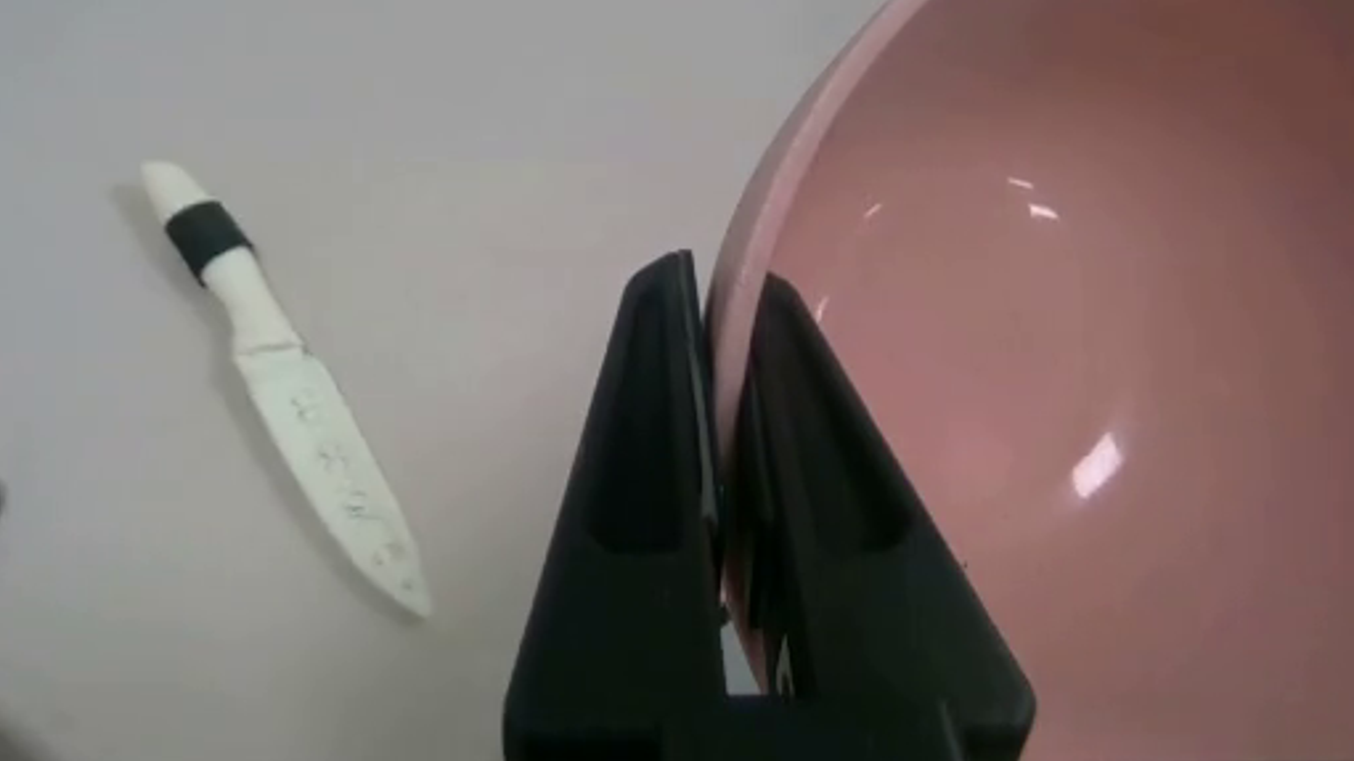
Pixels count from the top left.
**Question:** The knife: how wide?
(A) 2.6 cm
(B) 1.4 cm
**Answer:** A

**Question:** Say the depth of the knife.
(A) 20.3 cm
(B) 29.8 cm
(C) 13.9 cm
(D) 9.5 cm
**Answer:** B

